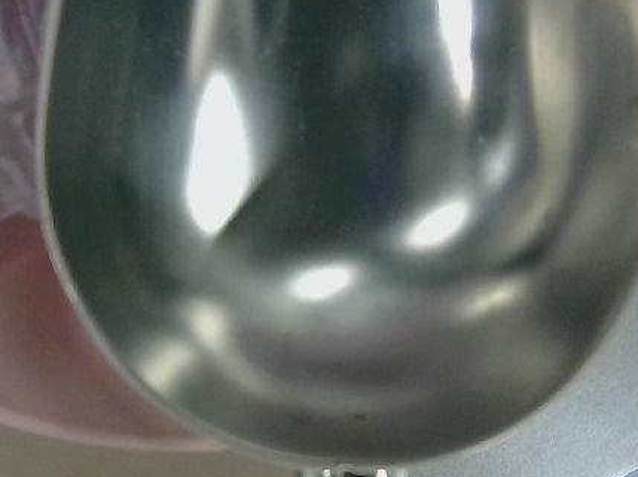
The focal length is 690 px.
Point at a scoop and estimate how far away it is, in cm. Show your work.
Location: (351, 192)
Endpoints: (82, 317), (611, 317)
Span in the image = 611 − 82 = 529 px
Actual span ≈ 7.9 cm
Distance from the camera = focal length × actual span / span in the image = 690 × 7.9 / 529 = 10.3 cm
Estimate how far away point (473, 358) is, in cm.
9.7
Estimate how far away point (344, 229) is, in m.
0.097
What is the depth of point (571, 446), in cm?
38.6
